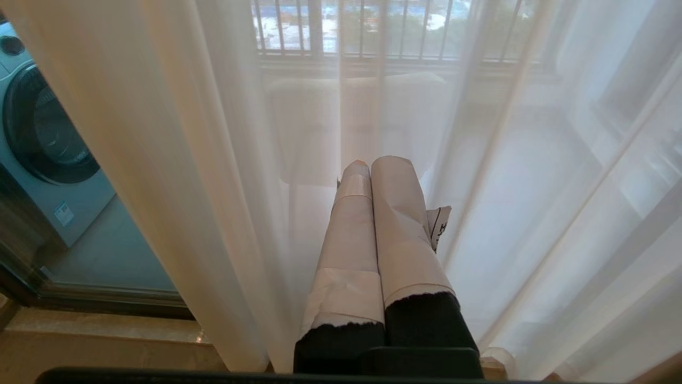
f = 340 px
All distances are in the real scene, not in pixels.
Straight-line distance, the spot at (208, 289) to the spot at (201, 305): 2.2 in.
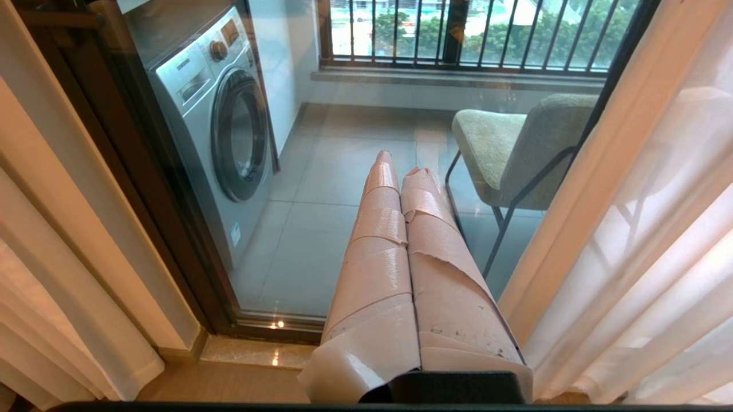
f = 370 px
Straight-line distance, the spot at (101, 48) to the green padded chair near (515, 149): 31.7 in.
